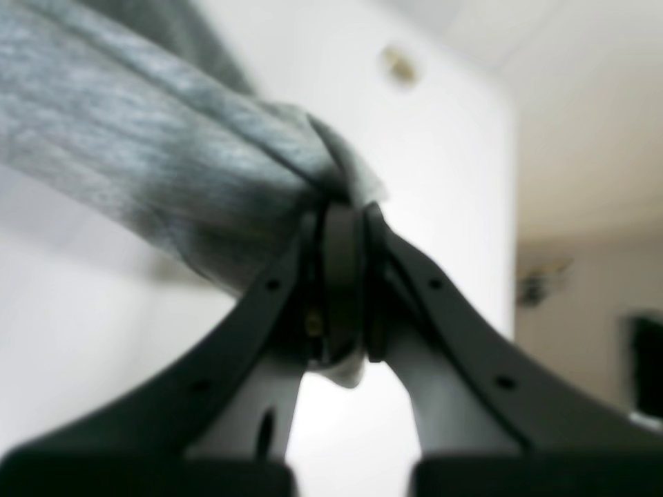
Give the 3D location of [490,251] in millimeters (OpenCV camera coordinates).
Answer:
(220, 4, 509)

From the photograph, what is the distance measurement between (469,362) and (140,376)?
0.963ft

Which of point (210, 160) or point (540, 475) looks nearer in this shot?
point (540, 475)

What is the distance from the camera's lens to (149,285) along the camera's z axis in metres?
0.304

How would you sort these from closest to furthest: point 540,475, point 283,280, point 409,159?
point 540,475 < point 283,280 < point 409,159

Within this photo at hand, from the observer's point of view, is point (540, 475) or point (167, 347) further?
point (167, 347)

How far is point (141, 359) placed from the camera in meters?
0.293

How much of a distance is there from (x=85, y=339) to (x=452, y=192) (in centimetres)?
41.9

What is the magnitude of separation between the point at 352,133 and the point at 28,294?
0.321m

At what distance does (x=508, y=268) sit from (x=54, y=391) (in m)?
0.513

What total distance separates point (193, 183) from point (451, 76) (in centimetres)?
50.5

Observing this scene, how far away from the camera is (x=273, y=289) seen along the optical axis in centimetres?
8.7

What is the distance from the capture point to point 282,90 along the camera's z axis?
391 millimetres

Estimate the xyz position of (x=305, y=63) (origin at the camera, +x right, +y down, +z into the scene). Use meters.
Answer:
(-0.027, -0.199, 0.411)

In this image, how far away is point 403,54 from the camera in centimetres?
49.0

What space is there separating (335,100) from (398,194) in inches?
5.02

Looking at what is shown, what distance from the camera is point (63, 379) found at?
270 mm

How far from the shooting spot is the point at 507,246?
1.740 feet

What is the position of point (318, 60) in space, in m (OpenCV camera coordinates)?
(-0.014, -0.208, 0.420)

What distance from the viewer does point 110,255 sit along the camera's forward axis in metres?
0.295

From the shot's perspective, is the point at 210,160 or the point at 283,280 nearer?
the point at 283,280

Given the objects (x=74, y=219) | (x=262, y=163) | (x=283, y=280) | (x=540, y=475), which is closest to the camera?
(x=540, y=475)

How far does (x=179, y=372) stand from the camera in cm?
6.2
